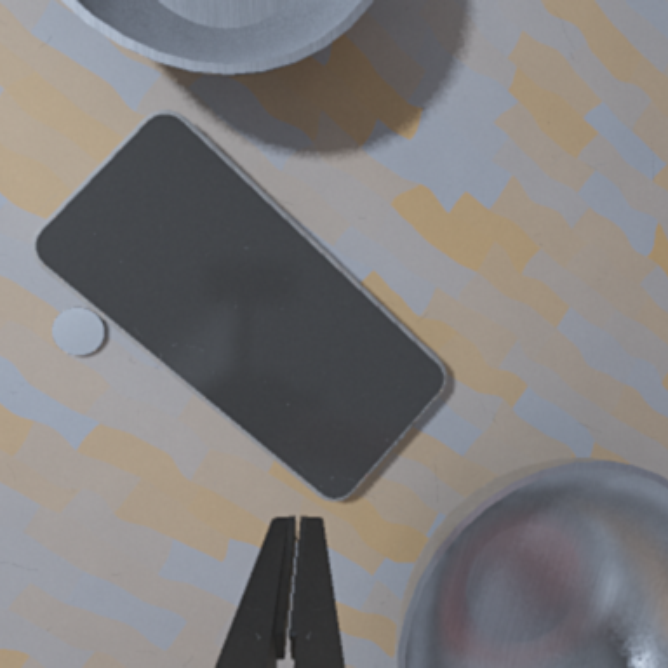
> From the jaws, how far left or right is the bowl at column 571, row 576 in cm? Roughly is fine.
Right by 12 cm.
> In a straight line, how far is the coin at column 79, row 331 from the fingertips in cm? Roughly is fine.
13 cm.
> Relative to my fingertips, how far to the side is the phone at column 240, row 305 in cm? Roughly is fine.
Left by 3 cm.
> left or right for the spot at pixel column 514, row 246
Right.
